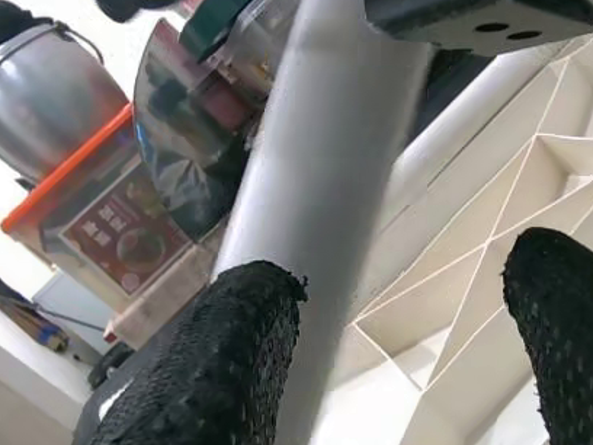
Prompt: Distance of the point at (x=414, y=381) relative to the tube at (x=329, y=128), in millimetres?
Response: Approx. 215 millimetres.

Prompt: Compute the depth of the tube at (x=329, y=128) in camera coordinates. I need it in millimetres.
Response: Approx. 152 millimetres.

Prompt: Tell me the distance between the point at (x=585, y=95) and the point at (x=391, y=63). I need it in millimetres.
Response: Approx. 317 millimetres.

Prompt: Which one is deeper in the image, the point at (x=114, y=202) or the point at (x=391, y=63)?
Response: The point at (x=114, y=202).

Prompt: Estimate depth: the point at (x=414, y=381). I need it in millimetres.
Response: Approx. 325 millimetres.

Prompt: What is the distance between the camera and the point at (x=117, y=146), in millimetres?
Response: Approx. 1165 millimetres.

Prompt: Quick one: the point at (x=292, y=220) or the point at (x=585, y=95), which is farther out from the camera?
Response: The point at (x=585, y=95).

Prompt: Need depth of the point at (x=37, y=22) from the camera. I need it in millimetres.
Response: Approx. 1265 millimetres.

